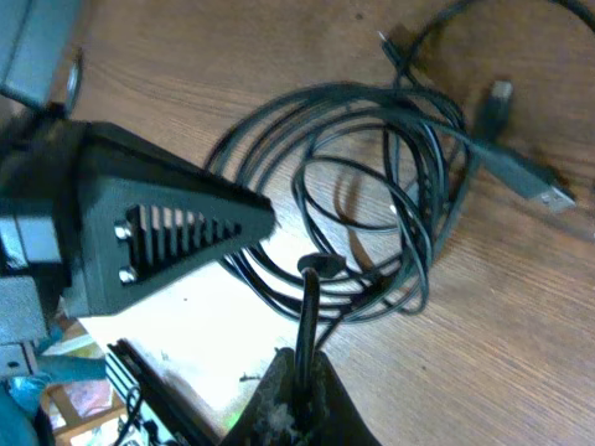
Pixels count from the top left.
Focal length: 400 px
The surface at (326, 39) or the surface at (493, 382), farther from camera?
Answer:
The surface at (326, 39) is more distant.
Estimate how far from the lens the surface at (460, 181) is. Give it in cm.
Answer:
Roughly 19.7 cm from the viewpoint.
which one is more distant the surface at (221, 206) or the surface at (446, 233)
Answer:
The surface at (446, 233) is farther.
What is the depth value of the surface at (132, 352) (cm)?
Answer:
The surface at (132, 352) sits about 52.7 cm away.
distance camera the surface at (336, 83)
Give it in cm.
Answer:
Roughly 24.2 cm.
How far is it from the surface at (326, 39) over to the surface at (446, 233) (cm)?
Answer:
~13.6 cm
